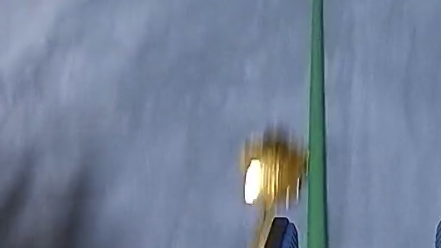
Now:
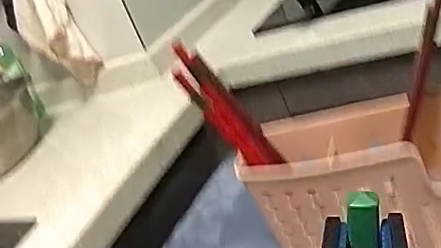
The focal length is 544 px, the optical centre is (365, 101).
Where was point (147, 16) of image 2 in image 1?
out of view
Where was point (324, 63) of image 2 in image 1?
out of view
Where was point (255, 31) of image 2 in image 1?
out of view
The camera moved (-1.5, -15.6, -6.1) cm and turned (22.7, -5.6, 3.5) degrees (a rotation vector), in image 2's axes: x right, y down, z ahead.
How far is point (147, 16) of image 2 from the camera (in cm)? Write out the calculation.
In image 1: out of view, so can't triangulate
Depth by eye ~ 93.0 cm
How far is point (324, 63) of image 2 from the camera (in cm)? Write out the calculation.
In image 1: out of view, so can't triangulate
Depth by eye ~ 83.7 cm
